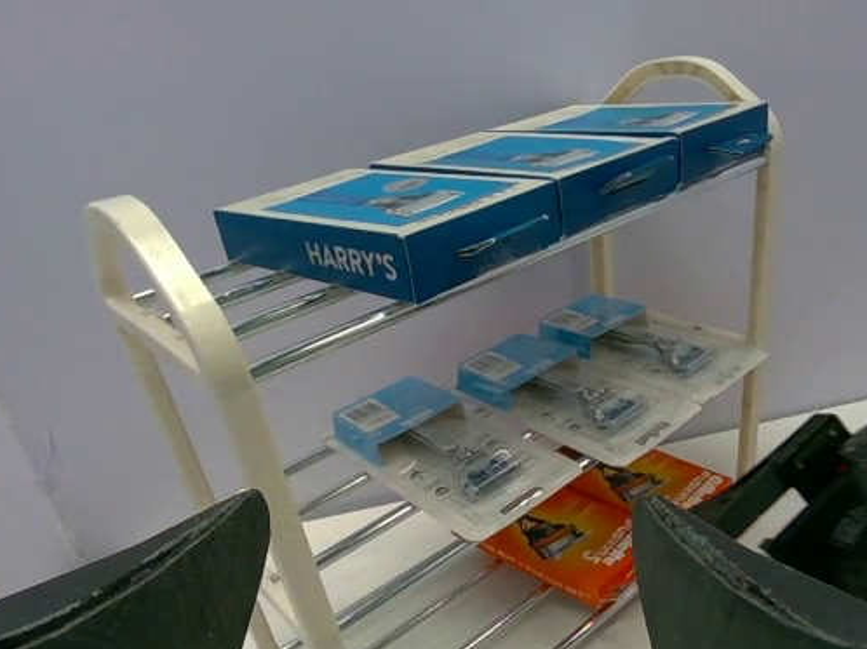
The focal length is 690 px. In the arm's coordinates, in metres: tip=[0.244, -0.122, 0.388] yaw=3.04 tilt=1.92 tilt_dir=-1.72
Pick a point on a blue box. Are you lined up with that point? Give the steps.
Blue box: pixel (403, 235)
Spot straight below the gripper: below the picture
Error right in the picture ≈ -0.029 m
Error up in the picture ≈ 0.190 m
Picture right, in the arm's axes = (cos(yaw), sin(yaw)) = (cos(3.04), sin(3.04)) = (-0.995, 0.101)
Picture up, in the arm's axes = (-sin(yaw), cos(yaw)) = (-0.101, -0.995)
Move = error right × picture right + error up × picture up = -0.029 × (-0.995, 0.101) + 0.190 × (-0.101, -0.995) = (0.010, -0.192) m
Goal = tip + move = (0.244, -0.122) + (0.010, -0.192) = (0.254, -0.314) m
Distance to move = √(0.010² + (-0.192)²) = 0.192 m
Lined up (within 0.02 m)? 0.192 ≥ 0.02, so no
